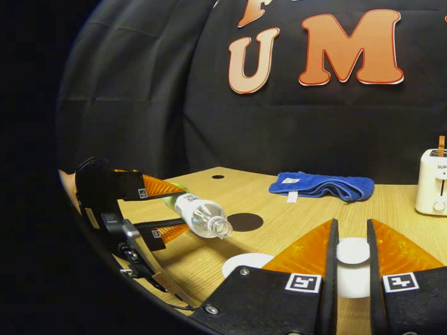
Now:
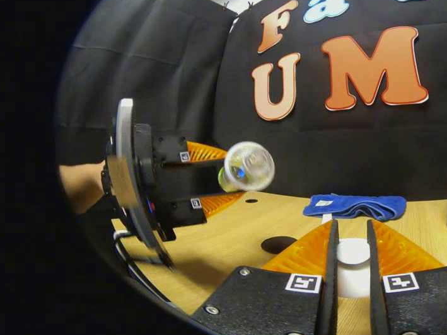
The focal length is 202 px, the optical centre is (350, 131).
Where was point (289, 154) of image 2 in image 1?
[257, 129]
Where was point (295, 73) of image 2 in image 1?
[272, 47]
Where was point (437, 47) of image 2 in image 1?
[418, 32]
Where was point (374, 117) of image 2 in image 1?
[346, 95]
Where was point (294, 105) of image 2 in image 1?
[267, 79]
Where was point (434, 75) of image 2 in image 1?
[412, 59]
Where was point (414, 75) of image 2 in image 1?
[391, 56]
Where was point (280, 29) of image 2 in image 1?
[263, 5]
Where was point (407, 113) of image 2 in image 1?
[381, 93]
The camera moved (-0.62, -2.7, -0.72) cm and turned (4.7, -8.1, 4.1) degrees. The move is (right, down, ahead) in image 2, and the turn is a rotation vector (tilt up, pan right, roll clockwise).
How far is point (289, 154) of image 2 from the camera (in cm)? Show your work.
In image 1: (257, 129)
Lens distortion: too large to triangulate
Estimated depth ≈ 78.7 cm
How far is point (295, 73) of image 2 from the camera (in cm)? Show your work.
In image 1: (272, 47)
Lens distortion: too large to triangulate
Estimated depth ≈ 76.7 cm
